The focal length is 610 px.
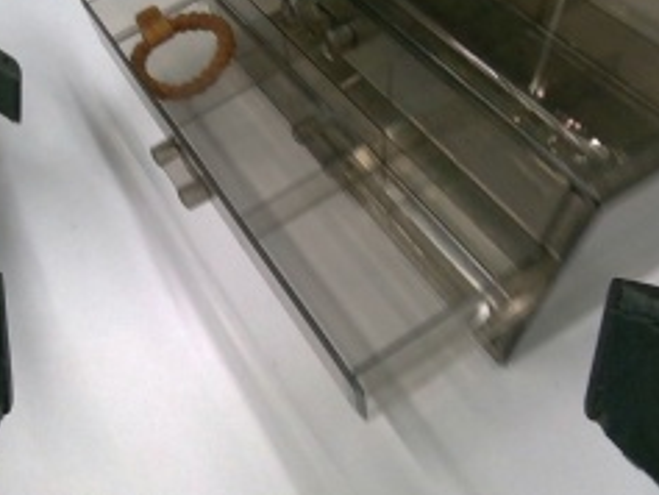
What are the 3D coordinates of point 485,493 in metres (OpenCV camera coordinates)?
(0.052, 0.084, 0.215)

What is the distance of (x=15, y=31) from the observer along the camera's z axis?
356mm

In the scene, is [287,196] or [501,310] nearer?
[501,310]

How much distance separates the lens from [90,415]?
230 millimetres

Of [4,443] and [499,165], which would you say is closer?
[499,165]

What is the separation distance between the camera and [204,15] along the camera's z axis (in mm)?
288

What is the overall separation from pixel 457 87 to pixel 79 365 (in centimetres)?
18.1

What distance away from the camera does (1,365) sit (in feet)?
0.26

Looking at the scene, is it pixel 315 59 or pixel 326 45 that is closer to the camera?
pixel 326 45

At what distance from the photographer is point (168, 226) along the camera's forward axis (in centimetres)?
27.7

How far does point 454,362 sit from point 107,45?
0.20 metres

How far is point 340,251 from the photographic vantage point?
26.8 cm

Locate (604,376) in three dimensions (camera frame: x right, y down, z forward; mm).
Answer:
(39, 19, 93)

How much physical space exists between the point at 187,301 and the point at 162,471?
0.07 meters

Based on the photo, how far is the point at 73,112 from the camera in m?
0.32

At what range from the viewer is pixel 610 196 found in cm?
15.8

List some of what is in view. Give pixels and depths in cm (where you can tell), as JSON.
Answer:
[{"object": "bottom drawer", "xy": [301, 260], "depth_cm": 26.7}, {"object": "bare white table", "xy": [107, 374], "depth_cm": 23.9}, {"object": "brown bead bracelet", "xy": [184, 48]}]

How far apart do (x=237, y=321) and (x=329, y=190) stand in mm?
77
